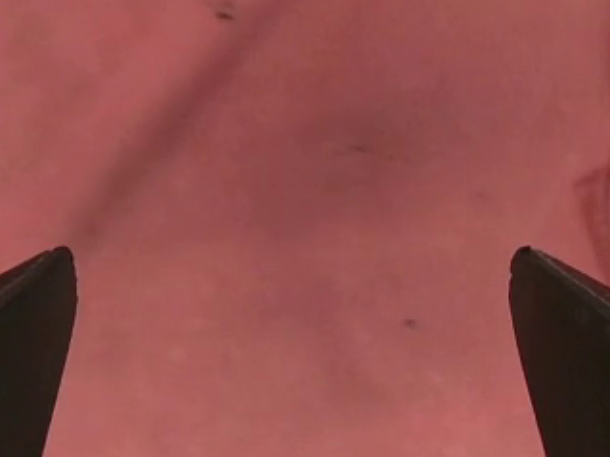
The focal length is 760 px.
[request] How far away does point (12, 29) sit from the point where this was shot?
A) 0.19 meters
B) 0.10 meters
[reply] A
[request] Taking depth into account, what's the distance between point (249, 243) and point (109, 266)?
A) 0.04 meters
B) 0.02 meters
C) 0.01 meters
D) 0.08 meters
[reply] A
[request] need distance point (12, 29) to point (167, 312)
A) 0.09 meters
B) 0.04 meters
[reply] A
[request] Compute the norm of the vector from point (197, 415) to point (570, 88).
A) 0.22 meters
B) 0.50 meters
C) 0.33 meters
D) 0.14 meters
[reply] D
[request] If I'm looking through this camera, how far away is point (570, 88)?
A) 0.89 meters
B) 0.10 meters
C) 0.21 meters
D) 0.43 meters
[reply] C
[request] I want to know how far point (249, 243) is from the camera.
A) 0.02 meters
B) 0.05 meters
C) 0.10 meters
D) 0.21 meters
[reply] D
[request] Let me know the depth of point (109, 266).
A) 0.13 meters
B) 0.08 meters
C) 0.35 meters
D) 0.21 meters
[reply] D
